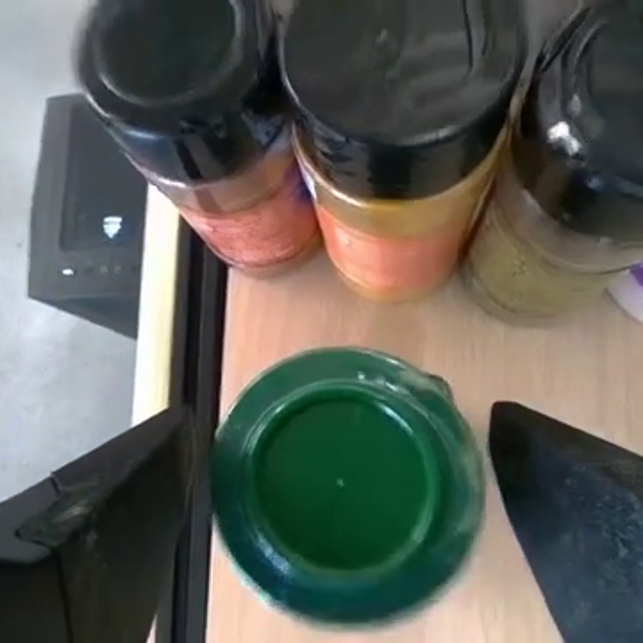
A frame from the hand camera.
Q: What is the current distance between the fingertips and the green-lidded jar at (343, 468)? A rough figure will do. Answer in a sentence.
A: The gap between the jaw tips and the green-lidded jar at (343, 468) is about 24 mm.
